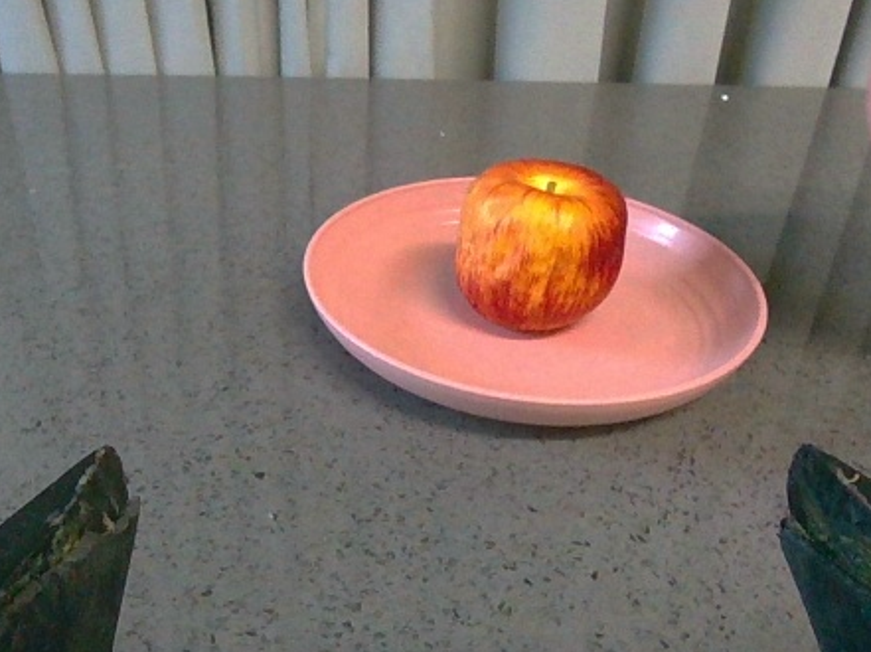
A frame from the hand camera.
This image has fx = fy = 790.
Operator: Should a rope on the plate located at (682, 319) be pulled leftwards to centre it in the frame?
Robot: yes
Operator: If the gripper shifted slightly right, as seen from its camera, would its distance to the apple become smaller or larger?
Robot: smaller
